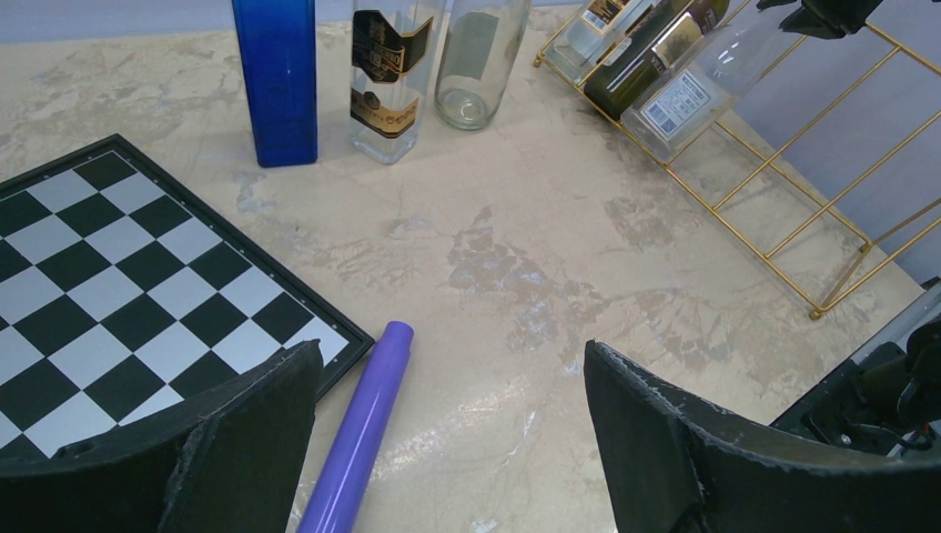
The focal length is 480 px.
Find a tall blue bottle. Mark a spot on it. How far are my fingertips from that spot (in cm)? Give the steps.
Where the fingertips would meet: pixel (452, 349), depth ≈ 14.8 cm
Tall blue bottle: pixel (275, 27), depth ≈ 37.3 cm
Forward = object depth - fingertip depth = 37.3 - 14.8 = 22.5 cm
Right of the fingertips ≈ -15.2 cm
Down from the fingertips ≈ -21.6 cm
Straight-line distance = √(forward² + right² + down²) = √(22.5² + (-15.2)² + (-21.6)²) = 34.7 cm
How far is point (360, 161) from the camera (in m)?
0.521
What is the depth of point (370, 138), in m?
0.504
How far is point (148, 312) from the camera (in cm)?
35.6
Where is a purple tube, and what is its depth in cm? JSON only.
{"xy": [331, 510], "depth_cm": 30.6}
